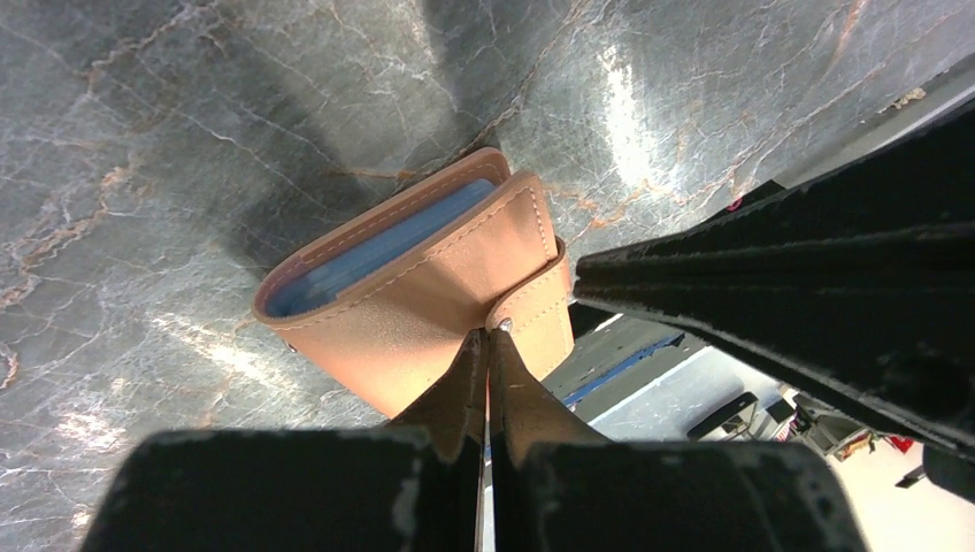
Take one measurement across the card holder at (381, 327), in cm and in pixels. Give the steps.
Real span ≈ 7.5 cm
Edge pixels: (321, 367), (557, 238)
Span in the image = √((557 − 321)² + (367 − 238)²) = 269 px
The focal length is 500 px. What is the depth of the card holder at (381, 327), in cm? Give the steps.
Distance from the camera = focal length × real span / span in the image = 500 × 7.5 / 269 = 13.9 cm
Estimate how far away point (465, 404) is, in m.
0.09
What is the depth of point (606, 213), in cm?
17.7
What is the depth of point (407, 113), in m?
0.11
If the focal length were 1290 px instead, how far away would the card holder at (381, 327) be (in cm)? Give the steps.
Distance from the camera = focal length × real span / span in the image = 1290 × 7.5 / 269 = 36.0 cm
